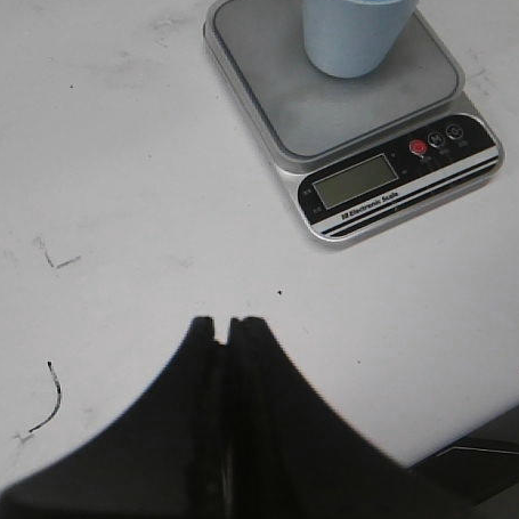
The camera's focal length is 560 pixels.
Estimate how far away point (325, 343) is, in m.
0.352
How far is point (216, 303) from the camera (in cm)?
36.3
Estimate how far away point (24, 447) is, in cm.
33.2
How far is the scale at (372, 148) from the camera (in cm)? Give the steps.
True size ≈ 14.5 cm
Edges: (263, 139), (441, 43)
Size in pixels = √((441 - 263)² + (139 - 43)²) = 202 px
Distance = focal length · true size / size in pixels = 560 · 14.5 / 202 = 40.2 cm
